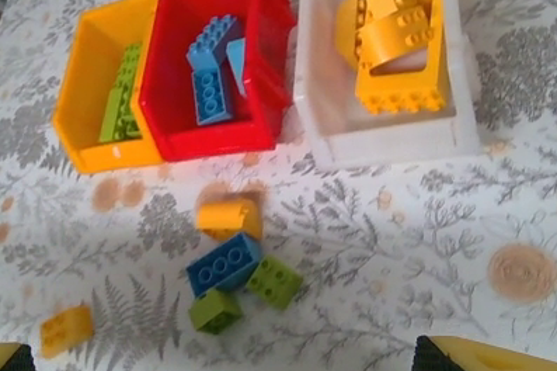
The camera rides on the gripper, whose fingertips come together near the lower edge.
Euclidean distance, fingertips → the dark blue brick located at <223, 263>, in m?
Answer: approx. 0.378 m
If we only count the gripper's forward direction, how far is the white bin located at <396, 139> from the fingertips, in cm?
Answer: approx. 29.4 cm
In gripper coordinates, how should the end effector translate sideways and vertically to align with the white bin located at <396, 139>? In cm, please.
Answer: 13.1 cm right / 8.6 cm down
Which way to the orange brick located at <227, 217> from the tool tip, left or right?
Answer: right
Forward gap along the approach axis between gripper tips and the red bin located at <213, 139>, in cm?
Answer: approx. 38.5 cm
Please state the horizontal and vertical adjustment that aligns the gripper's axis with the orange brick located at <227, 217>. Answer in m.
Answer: 0.010 m right / 0.169 m down
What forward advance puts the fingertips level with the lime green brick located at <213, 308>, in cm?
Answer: approx. 27.5 cm
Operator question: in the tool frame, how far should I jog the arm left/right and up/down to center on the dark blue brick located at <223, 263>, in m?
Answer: 0.007 m right / 0.209 m down
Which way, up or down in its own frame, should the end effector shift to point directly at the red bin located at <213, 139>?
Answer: down
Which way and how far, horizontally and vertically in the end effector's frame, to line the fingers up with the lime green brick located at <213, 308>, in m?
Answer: 0.002 m left / 0.223 m down
